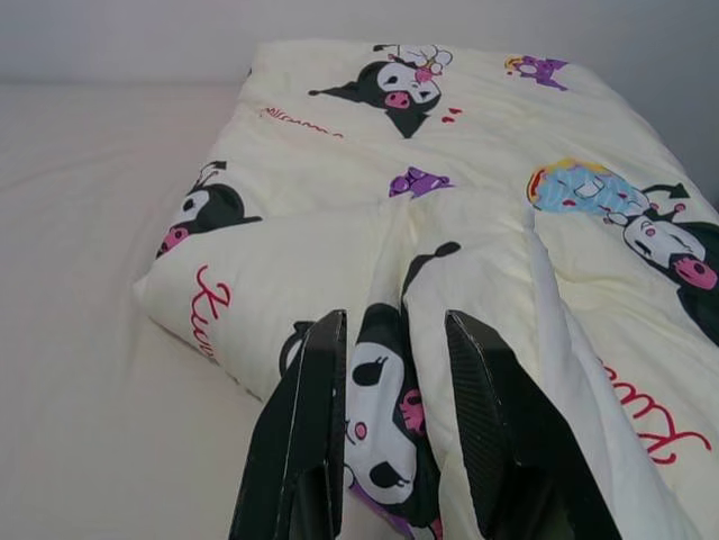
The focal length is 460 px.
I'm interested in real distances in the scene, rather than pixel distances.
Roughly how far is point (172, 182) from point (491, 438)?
2.279ft

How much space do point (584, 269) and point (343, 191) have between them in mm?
297

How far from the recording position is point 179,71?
0.915 metres

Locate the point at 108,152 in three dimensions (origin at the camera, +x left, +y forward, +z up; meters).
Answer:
(0.425, 0.766, 0.188)

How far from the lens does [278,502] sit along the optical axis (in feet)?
0.203

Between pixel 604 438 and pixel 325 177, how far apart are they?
0.454m

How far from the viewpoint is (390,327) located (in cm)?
36.1

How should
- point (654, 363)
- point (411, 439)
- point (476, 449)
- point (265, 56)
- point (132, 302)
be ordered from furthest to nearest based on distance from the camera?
point (265, 56)
point (132, 302)
point (654, 363)
point (411, 439)
point (476, 449)

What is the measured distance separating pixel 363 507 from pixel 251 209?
0.347m

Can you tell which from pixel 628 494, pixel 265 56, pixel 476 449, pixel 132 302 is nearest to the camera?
pixel 476 449

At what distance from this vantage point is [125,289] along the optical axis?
0.531 meters

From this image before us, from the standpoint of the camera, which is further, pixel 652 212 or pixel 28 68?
pixel 28 68

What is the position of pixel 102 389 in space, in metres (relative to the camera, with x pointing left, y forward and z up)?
(0.252, 0.443, -0.122)

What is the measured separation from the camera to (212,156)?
64.2cm

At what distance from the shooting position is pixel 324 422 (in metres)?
0.073

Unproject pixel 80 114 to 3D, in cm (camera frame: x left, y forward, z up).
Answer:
(51.9, 84.0, 27.6)

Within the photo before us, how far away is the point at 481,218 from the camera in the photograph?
1.256 feet

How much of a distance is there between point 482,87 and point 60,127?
74.4cm

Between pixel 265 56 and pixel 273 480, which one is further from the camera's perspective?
pixel 265 56

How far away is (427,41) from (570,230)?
53.1 cm

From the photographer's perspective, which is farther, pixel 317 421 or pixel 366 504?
pixel 366 504

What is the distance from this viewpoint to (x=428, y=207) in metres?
0.426

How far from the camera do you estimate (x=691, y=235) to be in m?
0.513
